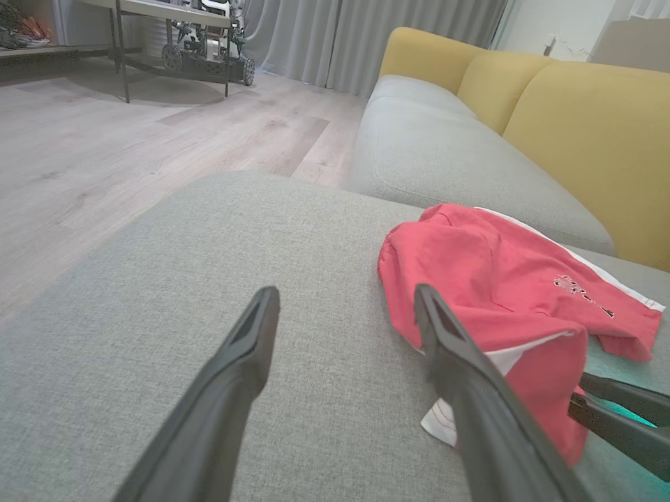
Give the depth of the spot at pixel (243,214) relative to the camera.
38.0 cm
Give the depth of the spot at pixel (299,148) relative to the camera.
177.3 cm
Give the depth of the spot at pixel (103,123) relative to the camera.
150.2 cm
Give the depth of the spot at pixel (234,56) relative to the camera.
269.9 cm
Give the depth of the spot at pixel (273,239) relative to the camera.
34.3 cm
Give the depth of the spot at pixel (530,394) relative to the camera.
18.2 cm
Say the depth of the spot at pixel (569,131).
103.7 cm
